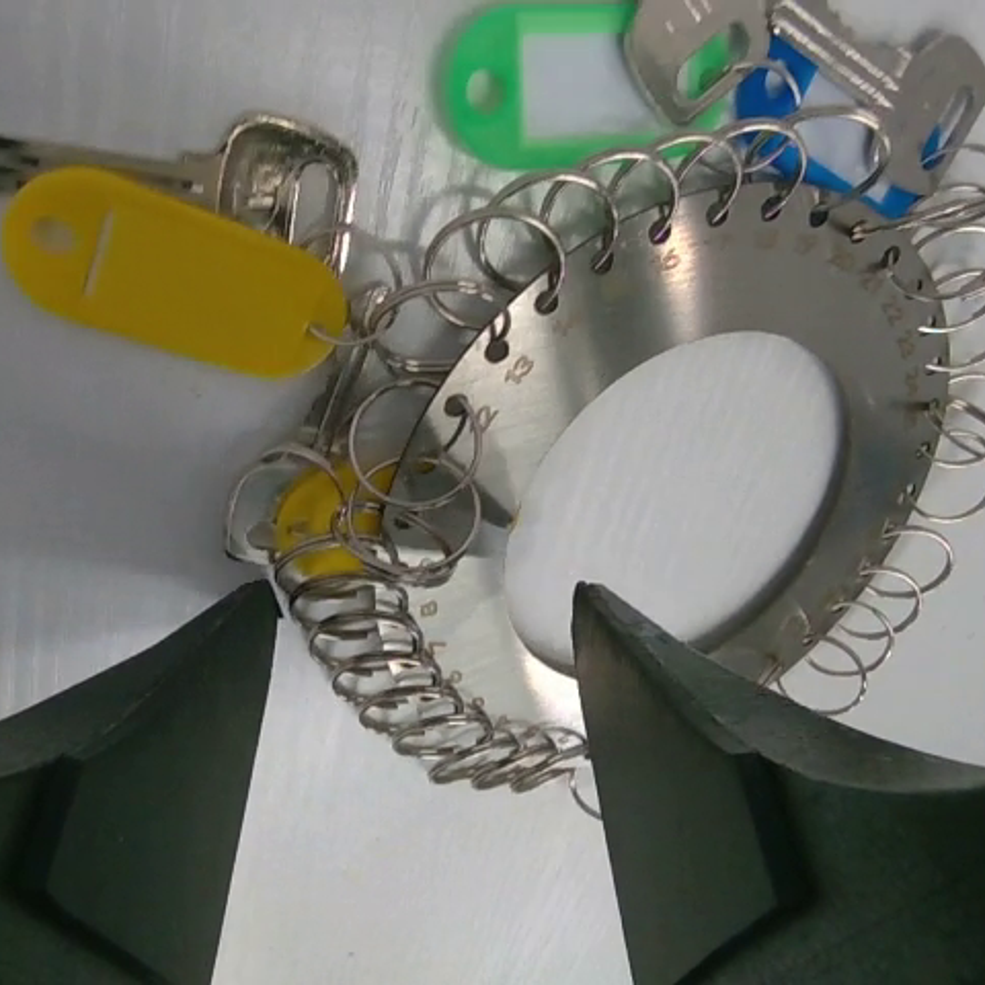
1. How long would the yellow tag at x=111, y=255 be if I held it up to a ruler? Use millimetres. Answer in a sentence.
The object referred to as the yellow tag at x=111, y=255 is roughly 46 millimetres long.
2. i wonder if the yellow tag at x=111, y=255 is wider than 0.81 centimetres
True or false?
true
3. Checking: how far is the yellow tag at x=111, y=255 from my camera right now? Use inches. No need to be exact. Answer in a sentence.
In this image, the depth of the yellow tag at x=111, y=255 is roughly 4 inches.
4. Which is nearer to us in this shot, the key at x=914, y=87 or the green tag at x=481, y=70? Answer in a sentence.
Out of the key at x=914, y=87 and the green tag at x=481, y=70, closest to the camera is the green tag.
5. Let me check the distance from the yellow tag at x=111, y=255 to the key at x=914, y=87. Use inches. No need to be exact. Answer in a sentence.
Measured in 3D, the distance from the yellow tag at x=111, y=255 to the key at x=914, y=87 is 5 inches.
